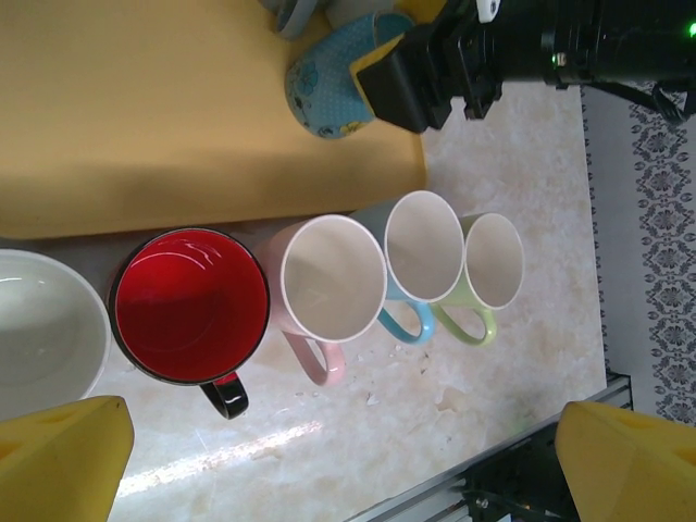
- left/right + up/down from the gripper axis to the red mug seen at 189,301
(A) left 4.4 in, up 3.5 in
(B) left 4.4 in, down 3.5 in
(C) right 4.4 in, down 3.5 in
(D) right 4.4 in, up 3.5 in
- B
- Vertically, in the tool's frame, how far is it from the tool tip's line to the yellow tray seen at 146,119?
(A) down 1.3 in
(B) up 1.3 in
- B
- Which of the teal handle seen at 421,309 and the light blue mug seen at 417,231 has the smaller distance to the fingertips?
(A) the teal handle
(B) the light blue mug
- A
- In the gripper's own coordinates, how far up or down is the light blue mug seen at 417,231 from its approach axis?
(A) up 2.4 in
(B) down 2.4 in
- B
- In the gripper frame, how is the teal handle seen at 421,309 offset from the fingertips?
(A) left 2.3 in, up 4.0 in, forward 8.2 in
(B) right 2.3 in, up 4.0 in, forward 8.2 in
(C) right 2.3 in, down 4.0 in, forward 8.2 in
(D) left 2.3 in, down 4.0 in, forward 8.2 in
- C
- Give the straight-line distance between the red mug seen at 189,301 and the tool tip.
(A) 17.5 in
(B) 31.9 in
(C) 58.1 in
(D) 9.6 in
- D
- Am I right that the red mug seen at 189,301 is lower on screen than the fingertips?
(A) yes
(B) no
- B
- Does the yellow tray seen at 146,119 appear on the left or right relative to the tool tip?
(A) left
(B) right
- A
